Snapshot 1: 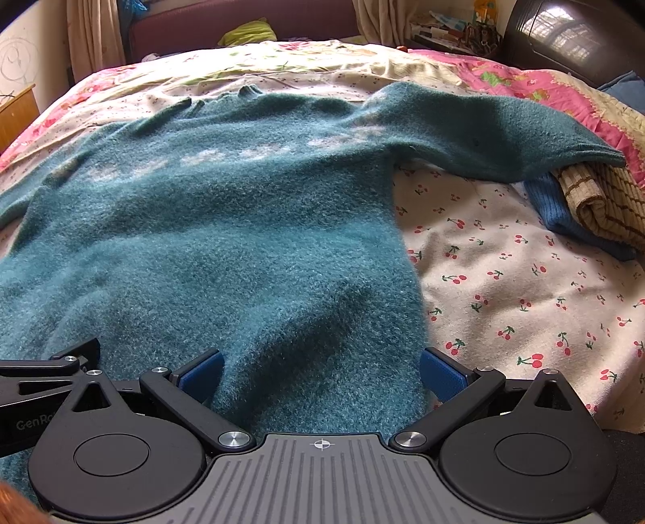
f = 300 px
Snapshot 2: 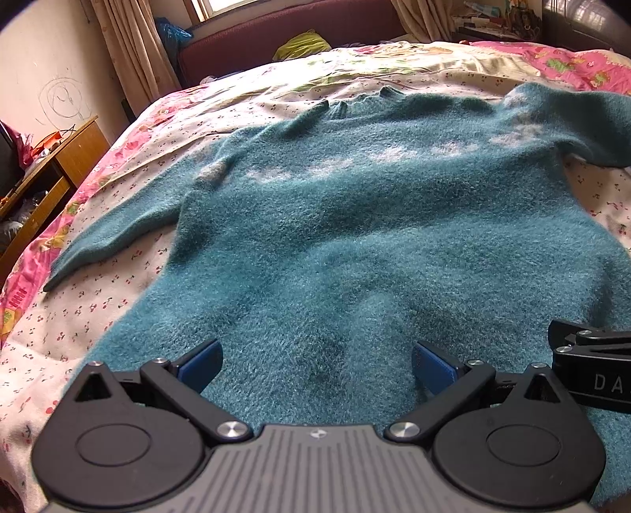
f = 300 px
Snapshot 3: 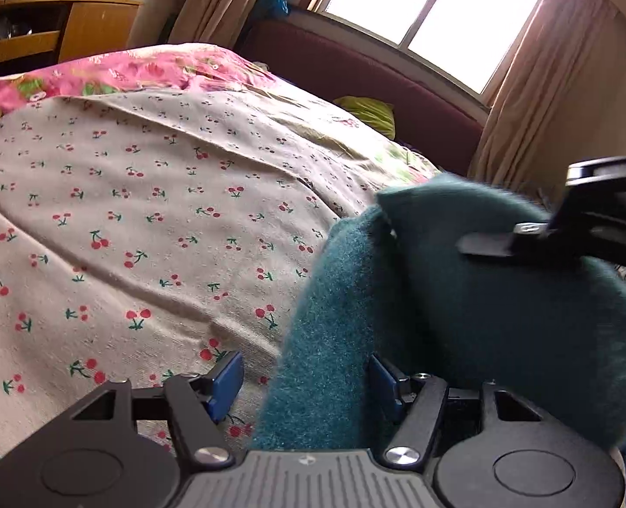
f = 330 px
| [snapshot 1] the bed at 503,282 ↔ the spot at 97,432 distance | 23.6 cm |
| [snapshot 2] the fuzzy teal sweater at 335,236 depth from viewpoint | 24.8 cm |
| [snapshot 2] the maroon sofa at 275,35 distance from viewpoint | 147.6 cm |
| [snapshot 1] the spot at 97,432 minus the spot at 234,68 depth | -49.4 cm |
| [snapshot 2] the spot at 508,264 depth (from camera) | 17.8 cm |
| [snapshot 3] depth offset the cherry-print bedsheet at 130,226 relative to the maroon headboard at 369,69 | -149.1 cm |
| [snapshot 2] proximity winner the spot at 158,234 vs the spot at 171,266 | The spot at 171,266 |
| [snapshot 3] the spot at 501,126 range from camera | 158.7 cm |
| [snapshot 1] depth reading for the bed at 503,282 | 19.2 cm |
